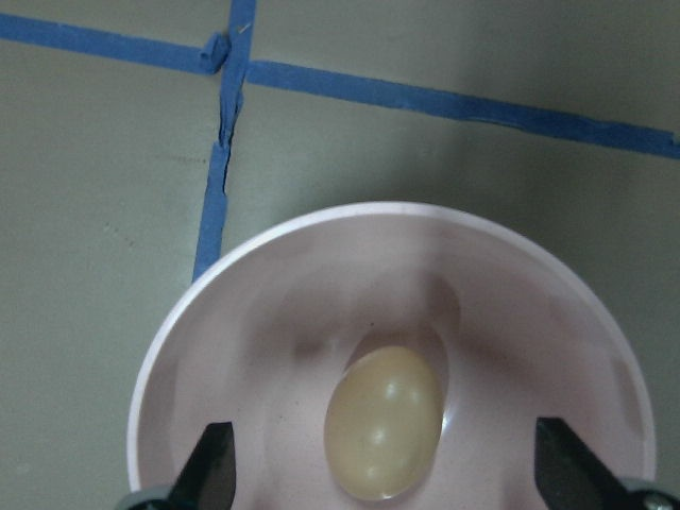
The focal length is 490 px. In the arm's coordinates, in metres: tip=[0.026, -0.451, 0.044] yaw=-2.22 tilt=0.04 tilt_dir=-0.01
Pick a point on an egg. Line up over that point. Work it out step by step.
Egg: at (384, 414)
Where the gripper would land: (379, 418)
Gap right in the picture ≈ 0.002 m
Gap up in the picture ≈ 0.001 m
Picture right, in the arm's axes = (cos(yaw), sin(yaw)) = (cos(-2.22), sin(-2.22)) = (-0.605, -0.797)
Picture up, in the arm's axes = (-sin(yaw), cos(yaw)) = (0.797, -0.605)
Move = gap right × picture right + gap up × picture up = 0.002 × (-0.605, -0.797) + 0.001 × (0.797, -0.605) = (0.000, -0.002) m
New position = tip + move = (0.026, -0.451) + (0.000, -0.002) = (0.026, -0.453) m
Distance to move = √(0.000² + (-0.002)²) = 0.002 m
Lined up to begin with (within 0.02 m)? 0.002 < 0.02, so yes
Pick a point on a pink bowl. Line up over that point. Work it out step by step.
Pink bowl: at (253, 350)
Where the gripper would land: (379, 418)
Gap right in the picture ≈ -0.047 m
Gap up in the picture ≈ 0.021 m
Picture right, in the arm's axes = (cos(yaw), sin(yaw)) = (cos(-2.22), sin(-2.22)) = (-0.605, -0.797)
Picture up, in the arm's axes = (-sin(yaw), cos(yaw)) = (0.797, -0.605)
Move = gap right × picture right + gap up × picture up = -0.047 × (-0.605, -0.797) + 0.021 × (0.797, -0.605) = (0.045, 0.025) m
New position = tip + move = (0.026, -0.451) + (0.045, 0.025) = (0.071, -0.426) m
Distance to move = √(0.045² + 0.025²) = 0.051 m
Lined up to begin with (within 0.02 m)? 0.051 ≥ 0.02, so no
